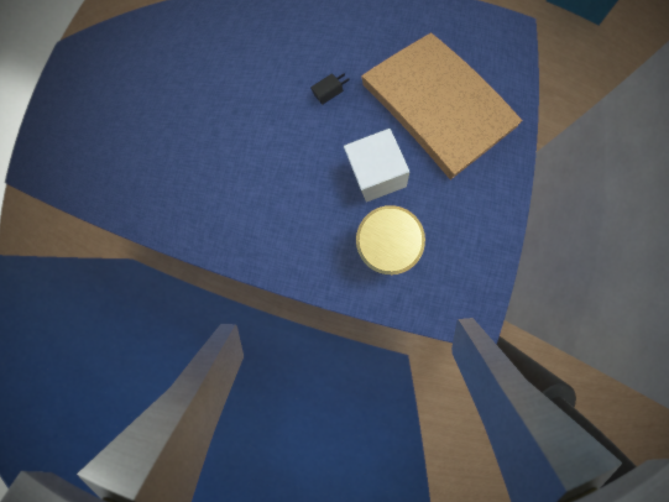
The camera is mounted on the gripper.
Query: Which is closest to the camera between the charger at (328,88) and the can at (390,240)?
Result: the can
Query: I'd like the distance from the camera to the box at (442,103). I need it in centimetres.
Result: about 38.7 cm
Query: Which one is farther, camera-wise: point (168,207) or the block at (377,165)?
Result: point (168,207)
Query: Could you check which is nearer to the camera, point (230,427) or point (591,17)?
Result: point (230,427)
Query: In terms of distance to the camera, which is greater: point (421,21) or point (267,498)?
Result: point (421,21)
